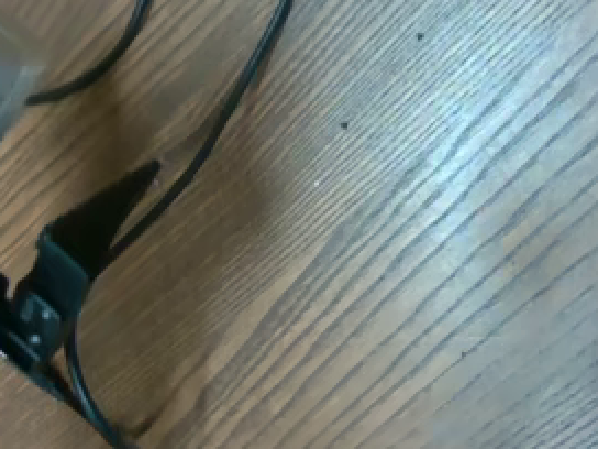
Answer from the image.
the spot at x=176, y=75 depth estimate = 0.349 m
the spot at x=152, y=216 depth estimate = 0.362 m
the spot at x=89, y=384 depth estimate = 0.388 m
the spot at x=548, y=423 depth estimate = 0.299 m
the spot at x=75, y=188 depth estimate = 0.379 m
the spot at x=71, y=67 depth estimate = 0.373 m
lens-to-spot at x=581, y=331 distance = 0.290 m
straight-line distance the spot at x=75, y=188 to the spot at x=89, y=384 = 0.106 m
